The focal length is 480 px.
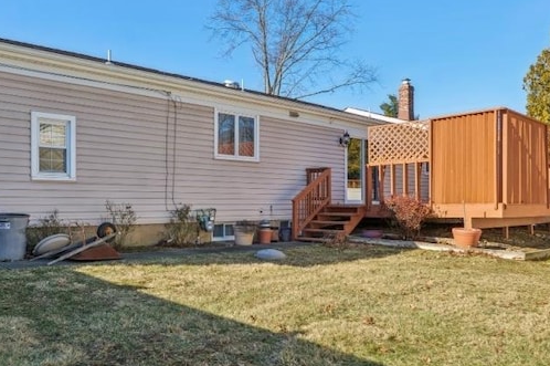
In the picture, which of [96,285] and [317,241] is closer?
[96,285]

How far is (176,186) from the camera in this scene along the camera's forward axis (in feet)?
31.9

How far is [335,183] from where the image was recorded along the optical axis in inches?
512

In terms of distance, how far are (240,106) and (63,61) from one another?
3.97 m

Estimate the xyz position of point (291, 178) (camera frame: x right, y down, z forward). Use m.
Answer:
(0.39, -0.11, 11.95)

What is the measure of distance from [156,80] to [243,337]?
685 centimetres

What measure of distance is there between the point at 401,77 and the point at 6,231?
1527cm

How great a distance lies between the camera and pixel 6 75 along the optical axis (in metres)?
7.57

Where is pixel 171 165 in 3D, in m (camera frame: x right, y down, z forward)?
(-2.09, -0.36, 9.65)

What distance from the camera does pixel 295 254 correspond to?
8315 mm

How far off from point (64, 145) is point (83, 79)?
48.6 inches

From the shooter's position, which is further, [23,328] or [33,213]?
[33,213]

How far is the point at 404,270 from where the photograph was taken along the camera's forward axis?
6.83 metres

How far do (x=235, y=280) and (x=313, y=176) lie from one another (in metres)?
6.79

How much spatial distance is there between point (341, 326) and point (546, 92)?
54.5ft

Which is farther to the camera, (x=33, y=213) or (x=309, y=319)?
(x=33, y=213)

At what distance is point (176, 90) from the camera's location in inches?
383

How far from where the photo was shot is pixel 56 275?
5.69m

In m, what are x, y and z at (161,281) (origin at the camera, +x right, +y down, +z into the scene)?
(-1.35, 1.17, 5.64)

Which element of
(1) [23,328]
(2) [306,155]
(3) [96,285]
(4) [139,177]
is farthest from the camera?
(2) [306,155]

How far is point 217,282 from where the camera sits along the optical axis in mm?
5637

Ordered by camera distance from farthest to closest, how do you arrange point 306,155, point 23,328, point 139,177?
point 306,155, point 139,177, point 23,328

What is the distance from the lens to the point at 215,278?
591 cm
